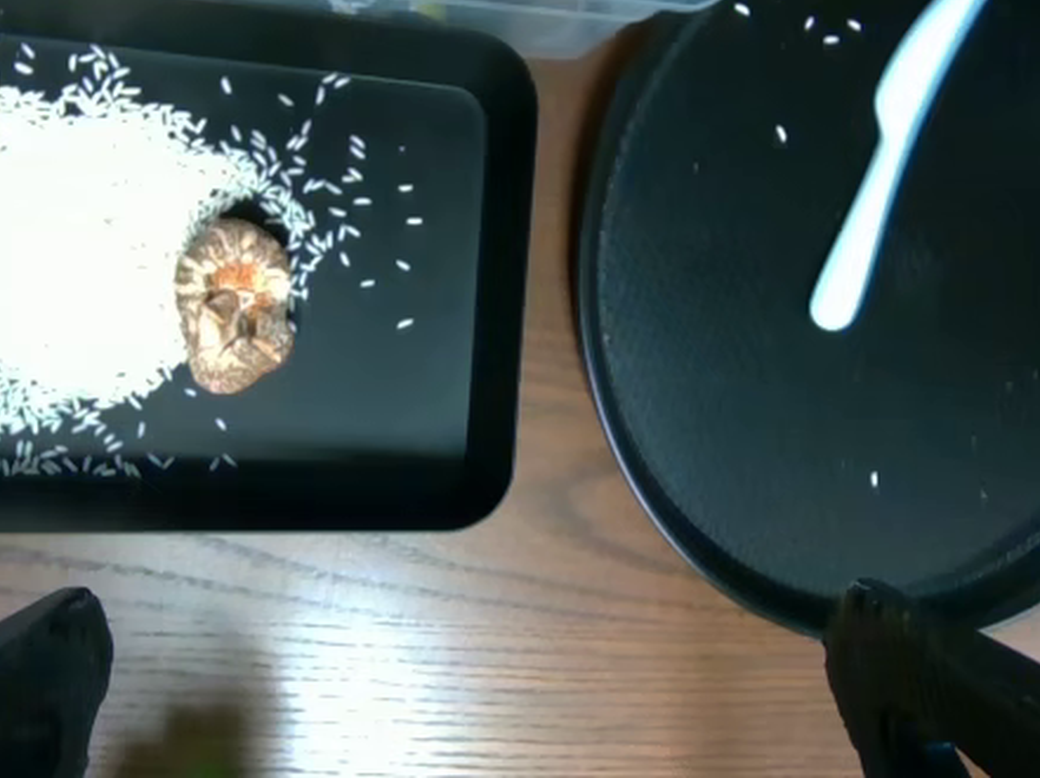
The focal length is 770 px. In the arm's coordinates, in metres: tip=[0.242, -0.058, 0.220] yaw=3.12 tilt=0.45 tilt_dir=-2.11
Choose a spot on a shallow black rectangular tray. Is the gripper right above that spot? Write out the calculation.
Shallow black rectangular tray: at (373, 432)
Going straight down, the gripper lands at: (341, 396)
Offset right in the picture ~ 0.013 m
Offset up in the picture ~ -0.016 m
Picture right, in the arm's axes = (cos(yaw), sin(yaw)) = (cos(3.12), sin(3.12)) = (-1.000, 0.022)
Picture up, in the arm's axes = (-sin(yaw), cos(yaw)) = (-0.022, -1.000)
Move = offset right * picture right + offset up * picture up = 0.013 * (-1.000, 0.022) + (-0.016) * (-0.022, -1.000) = (-0.013, 0.016) m
Target = tip + move = (0.242, -0.058) + (-0.013, 0.016) = (0.229, -0.042) m
Distance to move = sqrt((-0.013)**2 + 0.016**2) = 0.021 m
Lined up (within 0.02 m)? 0.021 >= 0.02, so no
